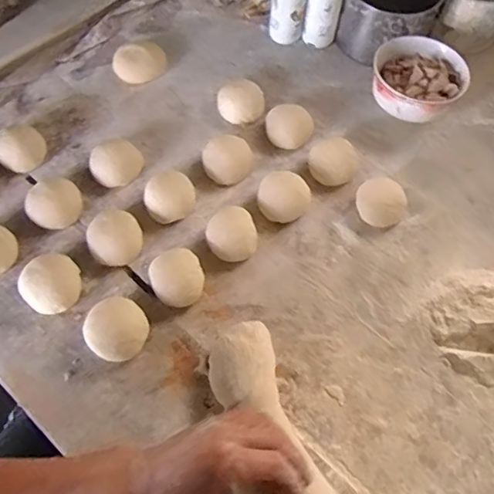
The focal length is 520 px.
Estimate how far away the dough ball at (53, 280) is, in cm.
56.6
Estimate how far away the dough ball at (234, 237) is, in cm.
61.0
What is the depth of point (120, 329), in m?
0.535
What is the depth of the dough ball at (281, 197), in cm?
64.2
